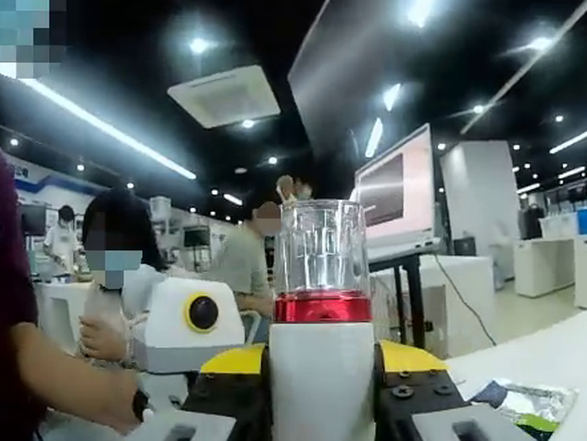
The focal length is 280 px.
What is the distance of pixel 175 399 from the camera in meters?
0.123

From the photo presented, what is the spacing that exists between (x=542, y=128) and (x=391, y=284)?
179.04 inches

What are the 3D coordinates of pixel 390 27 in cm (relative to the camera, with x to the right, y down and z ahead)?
(19.3, -41.2, 46.8)

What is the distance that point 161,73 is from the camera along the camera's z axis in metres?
2.316

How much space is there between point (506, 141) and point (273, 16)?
4.516 metres

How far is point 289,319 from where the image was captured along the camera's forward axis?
0.320 feet

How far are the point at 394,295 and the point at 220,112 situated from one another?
8.281 feet

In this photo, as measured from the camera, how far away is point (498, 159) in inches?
149.28

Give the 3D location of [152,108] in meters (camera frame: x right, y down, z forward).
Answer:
(-1.729, -1.333, 2.906)

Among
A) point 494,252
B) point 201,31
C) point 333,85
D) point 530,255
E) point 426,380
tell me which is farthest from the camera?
point 494,252

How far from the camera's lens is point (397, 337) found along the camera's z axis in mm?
1597

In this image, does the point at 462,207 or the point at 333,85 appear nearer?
the point at 333,85

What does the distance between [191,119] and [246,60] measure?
136.0 cm

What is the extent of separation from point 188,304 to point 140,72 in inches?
116.66

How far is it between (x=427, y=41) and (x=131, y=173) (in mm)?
5158

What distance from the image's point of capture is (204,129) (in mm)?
3676

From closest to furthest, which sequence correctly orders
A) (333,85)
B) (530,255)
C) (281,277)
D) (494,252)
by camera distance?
(281,277), (333,85), (530,255), (494,252)

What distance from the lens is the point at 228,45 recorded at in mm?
2077

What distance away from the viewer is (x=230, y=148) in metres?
4.392

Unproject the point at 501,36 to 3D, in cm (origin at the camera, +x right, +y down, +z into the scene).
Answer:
(196.9, -185.1, 175.0)

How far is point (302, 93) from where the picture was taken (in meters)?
0.937

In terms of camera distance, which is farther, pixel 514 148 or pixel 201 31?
pixel 514 148
